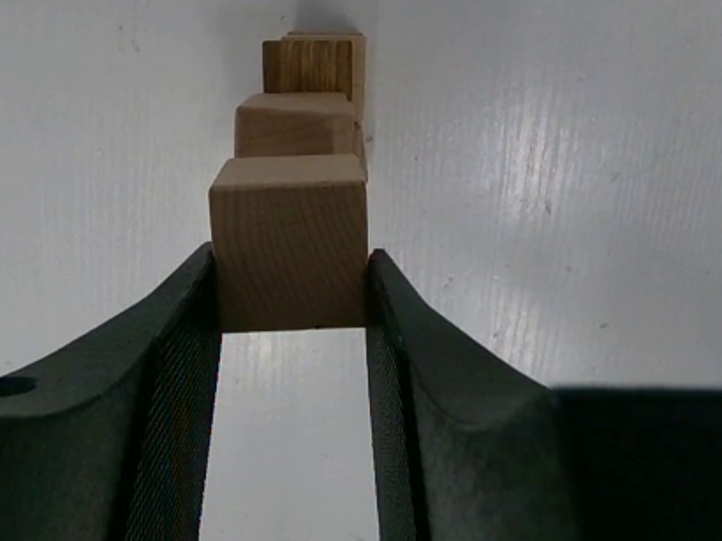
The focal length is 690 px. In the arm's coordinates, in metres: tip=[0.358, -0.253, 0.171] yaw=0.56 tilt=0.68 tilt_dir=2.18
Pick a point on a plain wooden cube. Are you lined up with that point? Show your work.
Plain wooden cube: at (287, 217)
Spot straight below the gripper: (295, 260)
Gap right in the image ≈ -0.001 m
Gap up in the image ≈ 0.014 m
Image right, in the arm's axes = (cos(yaw), sin(yaw)) = (cos(0.56), sin(0.56)) = (0.847, 0.531)
Image up, in the arm's axes = (-sin(yaw), cos(yaw)) = (-0.531, 0.847)
Move = gap right · image right + gap up · image up = -0.001 · (0.847, 0.531) + 0.014 · (-0.531, 0.847) = (-0.008, 0.011) m
New position = tip + move = (0.358, -0.253) + (-0.008, 0.011) = (0.350, -0.242) m
Length of the move = √((-0.008)² + 0.011²) = 0.014 m
Lined up (within 0.02 m)? 0.014 < 0.02, so yes
